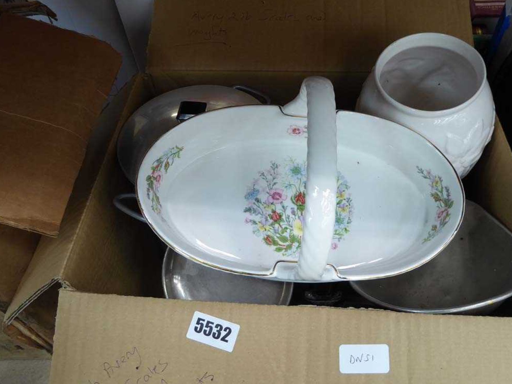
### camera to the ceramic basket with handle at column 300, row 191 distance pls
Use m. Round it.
0.62

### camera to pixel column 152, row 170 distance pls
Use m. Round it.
0.58

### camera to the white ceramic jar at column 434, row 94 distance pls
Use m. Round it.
0.64

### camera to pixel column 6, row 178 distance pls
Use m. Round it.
0.54

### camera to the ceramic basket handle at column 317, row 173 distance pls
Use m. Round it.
0.45

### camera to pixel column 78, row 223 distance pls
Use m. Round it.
0.57

